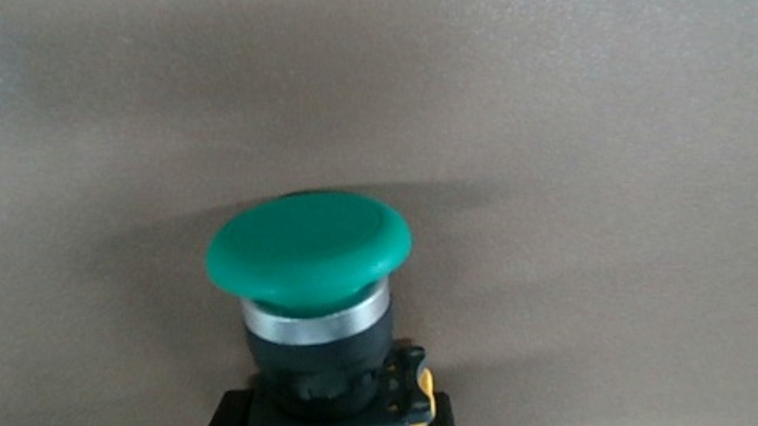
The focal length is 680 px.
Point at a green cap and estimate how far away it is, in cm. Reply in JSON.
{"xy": [299, 254], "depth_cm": 12.5}
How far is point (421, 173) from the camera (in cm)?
14.5
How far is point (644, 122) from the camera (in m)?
0.143
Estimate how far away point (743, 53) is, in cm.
13.9
